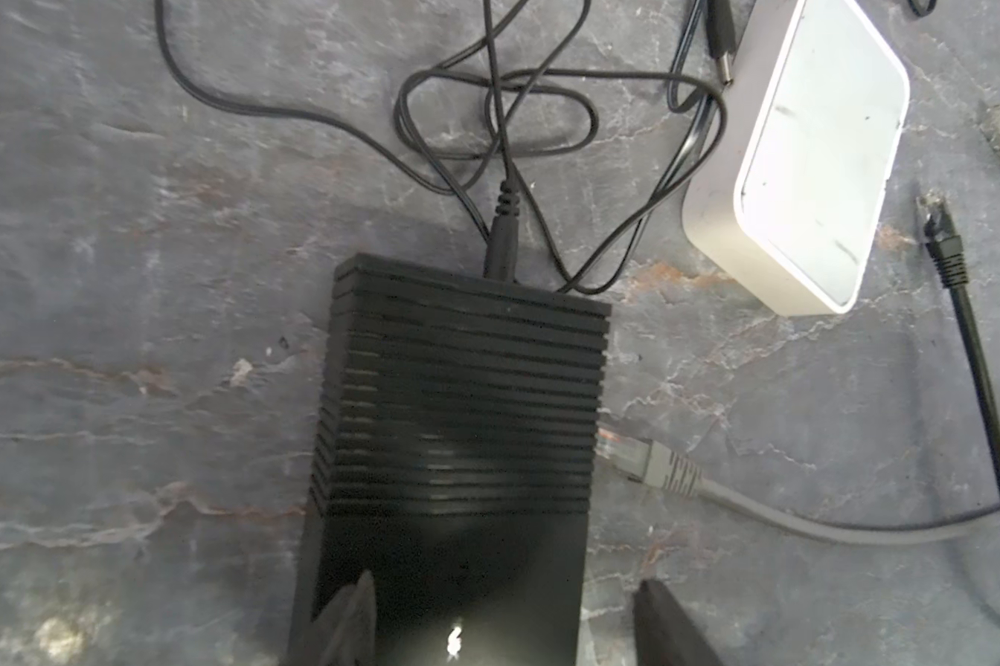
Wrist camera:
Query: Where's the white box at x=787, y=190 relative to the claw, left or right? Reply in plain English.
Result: Compared with the jaws, the white box at x=787, y=190 is off to the right.
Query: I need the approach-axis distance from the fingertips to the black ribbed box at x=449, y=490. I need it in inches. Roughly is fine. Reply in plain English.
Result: Counting only the direction the gripper points, the black ribbed box at x=449, y=490 is ahead of the jaw tips by 1 inch.
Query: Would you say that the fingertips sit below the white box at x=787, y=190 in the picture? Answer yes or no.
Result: Yes.
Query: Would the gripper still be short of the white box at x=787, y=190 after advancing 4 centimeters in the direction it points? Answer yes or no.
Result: yes
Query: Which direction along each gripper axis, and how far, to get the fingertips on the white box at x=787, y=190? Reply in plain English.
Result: The fingertips will meet the white box at x=787, y=190 after a gripper-frame move of 10.0 centimeters to the right, 5.1 centimeters up and 10.6 centimeters forward.
